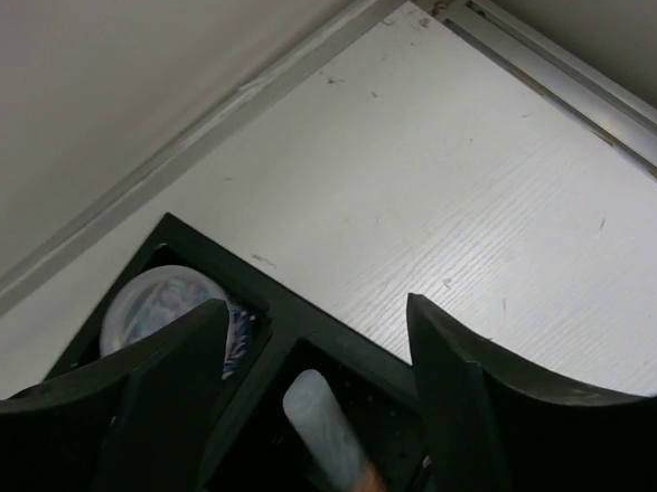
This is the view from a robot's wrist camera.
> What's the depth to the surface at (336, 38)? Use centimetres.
42.9
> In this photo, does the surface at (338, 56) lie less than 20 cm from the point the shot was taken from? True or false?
False.
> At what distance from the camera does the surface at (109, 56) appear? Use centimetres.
33.6
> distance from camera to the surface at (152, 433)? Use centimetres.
8.8
